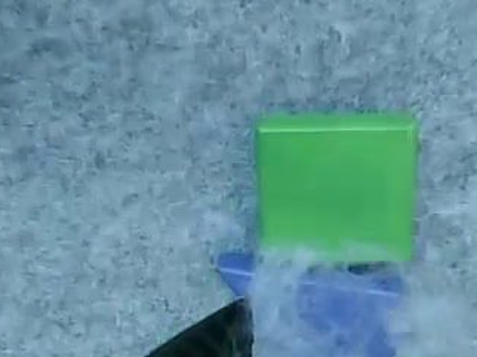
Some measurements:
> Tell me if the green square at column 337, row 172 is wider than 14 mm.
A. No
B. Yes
B. Yes
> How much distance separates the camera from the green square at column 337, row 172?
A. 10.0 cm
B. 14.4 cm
B. 14.4 cm
